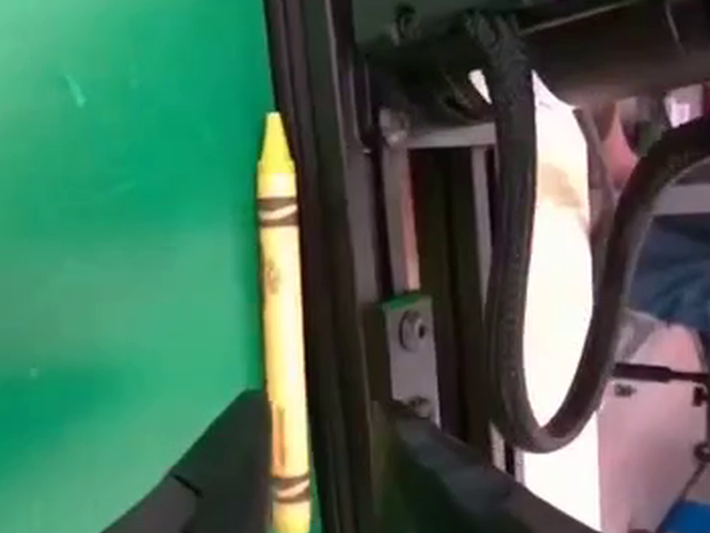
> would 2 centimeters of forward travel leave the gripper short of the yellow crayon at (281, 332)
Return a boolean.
True
